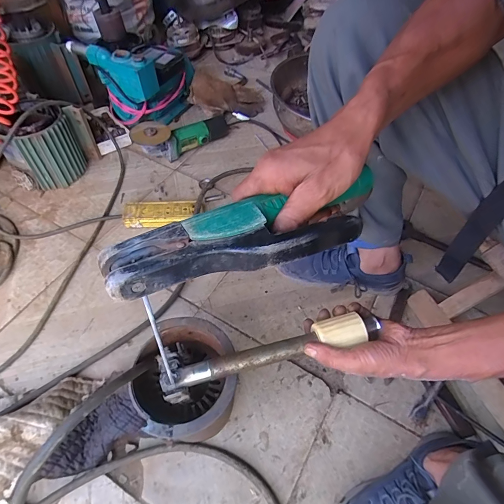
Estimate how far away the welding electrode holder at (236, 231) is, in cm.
27.4
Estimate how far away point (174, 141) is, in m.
0.861
